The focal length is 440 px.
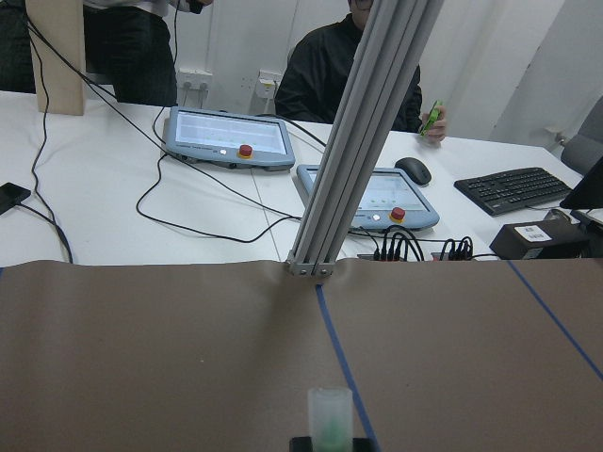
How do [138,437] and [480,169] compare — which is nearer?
[138,437]

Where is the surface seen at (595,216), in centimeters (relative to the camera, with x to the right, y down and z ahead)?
(84.7, -3.4, 125.4)

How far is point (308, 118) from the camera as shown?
1481 millimetres

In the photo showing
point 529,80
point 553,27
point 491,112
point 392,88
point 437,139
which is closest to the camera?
point 392,88

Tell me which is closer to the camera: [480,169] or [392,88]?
[392,88]

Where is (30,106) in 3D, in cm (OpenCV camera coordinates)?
(-61.6, -27.6, 99.0)

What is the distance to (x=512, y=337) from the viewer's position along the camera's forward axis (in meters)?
0.652

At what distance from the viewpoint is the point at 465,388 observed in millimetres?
556

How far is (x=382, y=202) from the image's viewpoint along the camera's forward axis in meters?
0.999

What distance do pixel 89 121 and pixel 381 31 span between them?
81.2 cm

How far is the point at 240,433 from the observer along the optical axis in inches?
17.38

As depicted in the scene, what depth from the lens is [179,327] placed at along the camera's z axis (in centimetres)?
51.8

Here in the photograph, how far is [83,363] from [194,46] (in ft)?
6.967

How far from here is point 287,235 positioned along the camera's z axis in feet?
2.854

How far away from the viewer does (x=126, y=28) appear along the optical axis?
118.6 cm

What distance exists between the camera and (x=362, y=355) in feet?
1.820

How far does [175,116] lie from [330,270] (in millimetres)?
642

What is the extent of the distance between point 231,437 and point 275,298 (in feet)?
0.642

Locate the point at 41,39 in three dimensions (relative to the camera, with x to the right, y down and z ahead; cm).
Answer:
(-53.5, -39.0, 89.6)

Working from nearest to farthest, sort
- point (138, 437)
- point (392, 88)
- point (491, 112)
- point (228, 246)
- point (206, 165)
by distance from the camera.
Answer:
point (138, 437)
point (392, 88)
point (228, 246)
point (206, 165)
point (491, 112)

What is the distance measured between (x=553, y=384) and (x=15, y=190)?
905 millimetres

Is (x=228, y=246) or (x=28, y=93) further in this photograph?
(x=28, y=93)

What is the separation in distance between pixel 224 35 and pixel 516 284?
2001 millimetres
